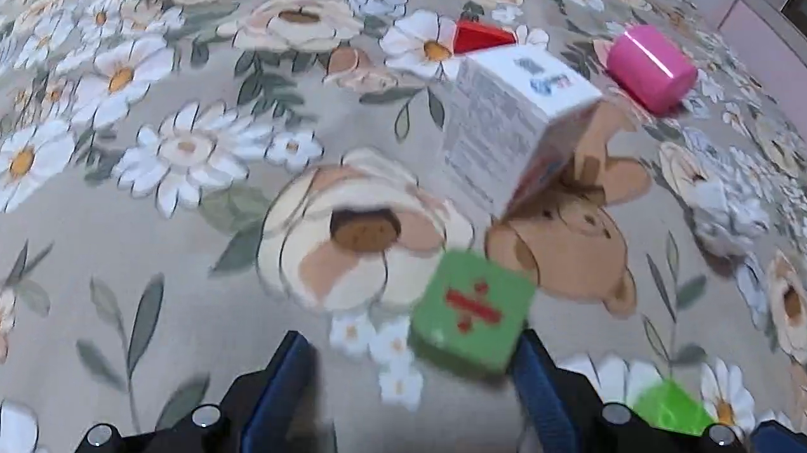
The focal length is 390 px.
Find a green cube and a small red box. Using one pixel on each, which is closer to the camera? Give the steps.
Green cube: at (469, 313), depth ≈ 10.3 cm
Small red box: at (479, 37), depth ≈ 22.2 cm
Compare the depths: 10.3 < 22.2
Closer: green cube
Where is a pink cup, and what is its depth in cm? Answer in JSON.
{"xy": [653, 69], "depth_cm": 21.4}
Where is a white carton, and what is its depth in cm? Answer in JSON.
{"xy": [510, 126], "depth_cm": 12.7}
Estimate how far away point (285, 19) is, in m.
0.209
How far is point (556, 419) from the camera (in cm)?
7.8
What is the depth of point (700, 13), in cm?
54.7
